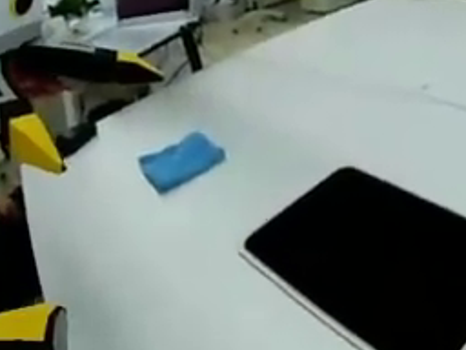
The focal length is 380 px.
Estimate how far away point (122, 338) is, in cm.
29.6
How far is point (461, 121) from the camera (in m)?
0.458
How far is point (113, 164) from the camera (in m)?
0.576
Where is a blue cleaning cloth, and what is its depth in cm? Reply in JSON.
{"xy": [188, 159], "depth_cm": 51.4}
